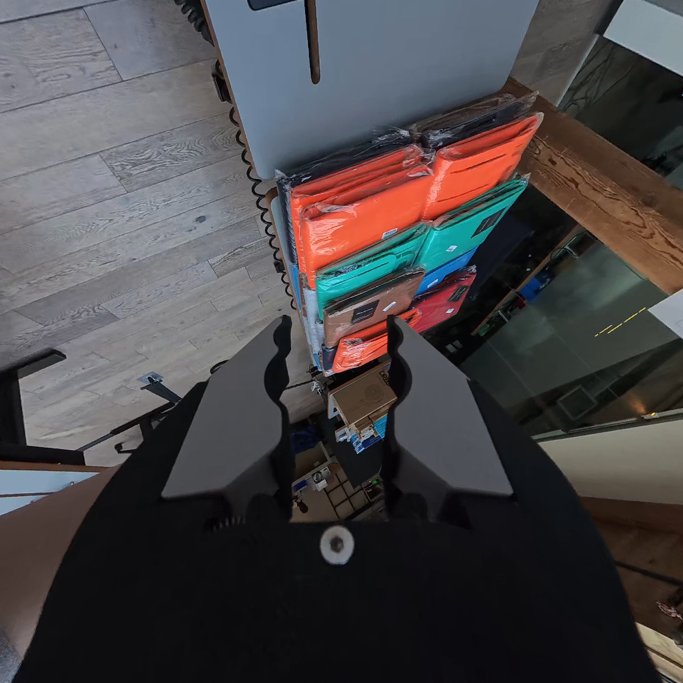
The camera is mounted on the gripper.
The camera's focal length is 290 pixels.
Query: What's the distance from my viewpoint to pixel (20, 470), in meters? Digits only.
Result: 1.024
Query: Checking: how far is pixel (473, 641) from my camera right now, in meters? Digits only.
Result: 0.040
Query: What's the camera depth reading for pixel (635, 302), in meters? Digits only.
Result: 2.440
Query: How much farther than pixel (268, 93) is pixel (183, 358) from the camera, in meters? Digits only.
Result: 1.781
